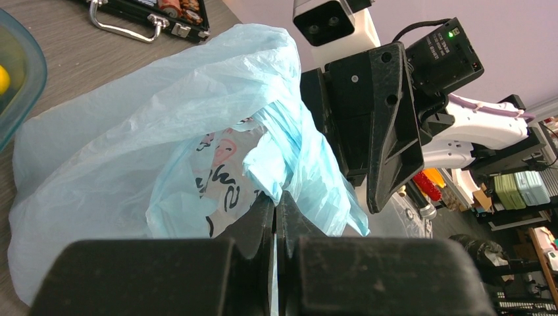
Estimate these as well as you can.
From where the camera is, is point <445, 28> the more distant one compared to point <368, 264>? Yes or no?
Yes
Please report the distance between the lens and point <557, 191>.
158 inches
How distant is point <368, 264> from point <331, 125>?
8 inches
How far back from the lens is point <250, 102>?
6 inches
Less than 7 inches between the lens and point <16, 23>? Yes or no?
No
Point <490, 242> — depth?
115 inches
